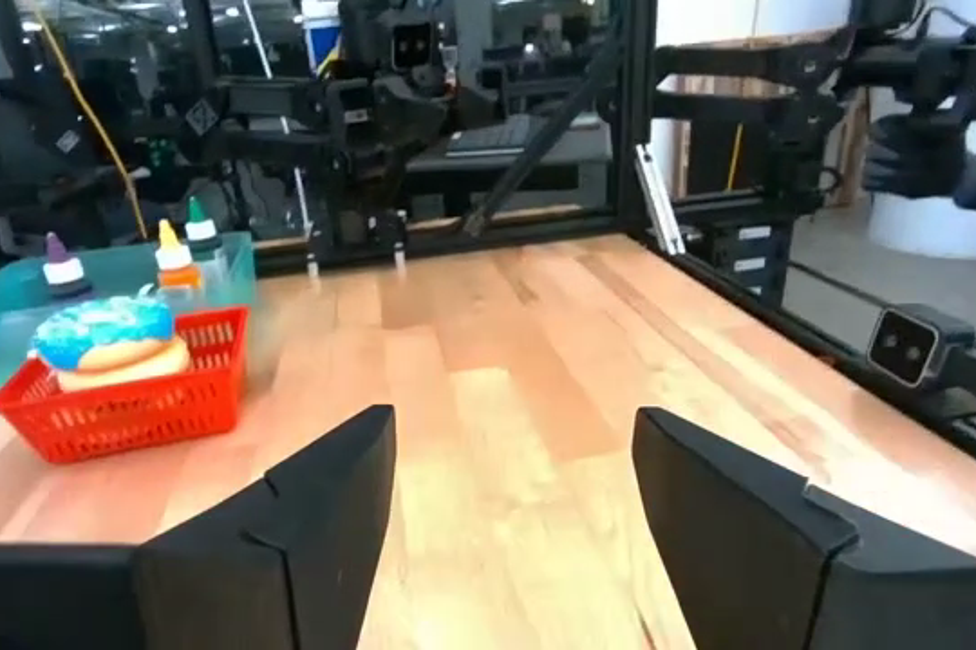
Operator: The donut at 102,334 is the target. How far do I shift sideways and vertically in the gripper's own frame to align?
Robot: left: 24.0cm and down: 7.4cm
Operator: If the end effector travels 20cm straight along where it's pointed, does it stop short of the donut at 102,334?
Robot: yep
